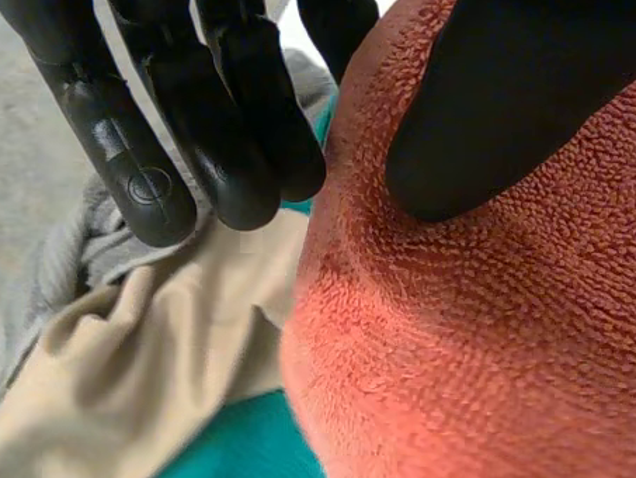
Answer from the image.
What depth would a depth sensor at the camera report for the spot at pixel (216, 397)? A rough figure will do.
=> approximately 0.24 metres
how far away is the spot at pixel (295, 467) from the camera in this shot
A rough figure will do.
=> approximately 0.24 metres
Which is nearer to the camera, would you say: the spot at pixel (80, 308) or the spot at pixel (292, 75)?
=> the spot at pixel (80, 308)
